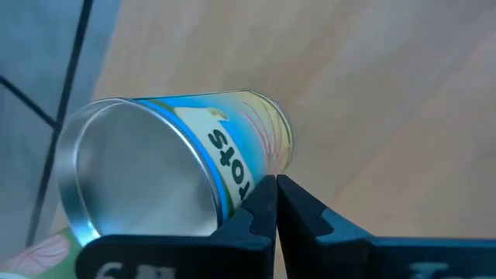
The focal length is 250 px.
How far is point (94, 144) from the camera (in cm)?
11.0
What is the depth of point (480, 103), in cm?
23.7
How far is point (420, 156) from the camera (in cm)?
26.5
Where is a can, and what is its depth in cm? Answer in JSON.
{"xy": [138, 184], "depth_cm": 11.1}
